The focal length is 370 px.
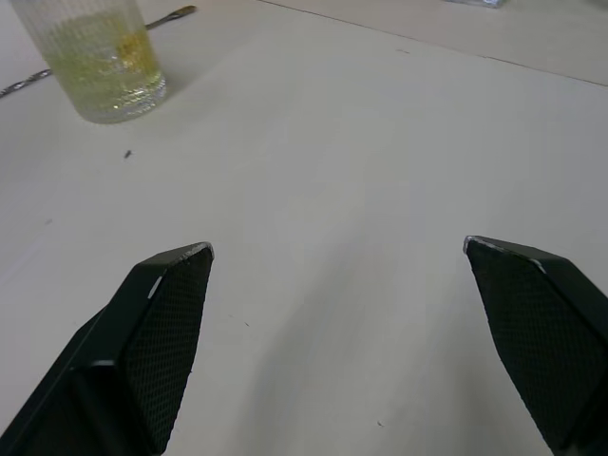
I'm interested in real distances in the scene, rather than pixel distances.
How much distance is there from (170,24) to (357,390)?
1.193ft

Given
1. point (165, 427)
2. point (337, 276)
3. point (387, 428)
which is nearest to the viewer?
point (165, 427)

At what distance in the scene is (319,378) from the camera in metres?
0.14

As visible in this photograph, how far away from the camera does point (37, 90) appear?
0.960ft

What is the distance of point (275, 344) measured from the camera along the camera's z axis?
15.2 centimetres

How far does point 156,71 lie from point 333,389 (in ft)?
0.80

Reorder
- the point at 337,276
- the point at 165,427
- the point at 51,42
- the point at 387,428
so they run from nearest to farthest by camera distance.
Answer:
1. the point at 165,427
2. the point at 387,428
3. the point at 337,276
4. the point at 51,42

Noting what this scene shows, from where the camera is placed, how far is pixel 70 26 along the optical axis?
0.705 feet

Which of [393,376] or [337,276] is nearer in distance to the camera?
[393,376]

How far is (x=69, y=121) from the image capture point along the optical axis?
26.6 centimetres

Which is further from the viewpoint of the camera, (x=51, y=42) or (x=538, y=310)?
(x=51, y=42)

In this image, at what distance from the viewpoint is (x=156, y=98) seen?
272mm

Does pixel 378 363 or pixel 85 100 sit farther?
pixel 85 100

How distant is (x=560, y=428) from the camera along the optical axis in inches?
2.63

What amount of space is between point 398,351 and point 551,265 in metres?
0.09

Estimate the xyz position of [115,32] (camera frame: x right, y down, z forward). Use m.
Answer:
(-0.117, -0.121, 0.230)

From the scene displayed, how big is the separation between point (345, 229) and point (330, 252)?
16 millimetres

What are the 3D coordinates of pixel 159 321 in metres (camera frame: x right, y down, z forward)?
(-0.026, 0.017, 0.067)

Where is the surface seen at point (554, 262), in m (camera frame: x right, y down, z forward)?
(0.050, 0.007, 0.073)

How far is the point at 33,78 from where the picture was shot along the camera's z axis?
30.3 cm

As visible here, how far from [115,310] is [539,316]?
78 millimetres

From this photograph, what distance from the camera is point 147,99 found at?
26.7cm

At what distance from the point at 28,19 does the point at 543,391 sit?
0.29 m
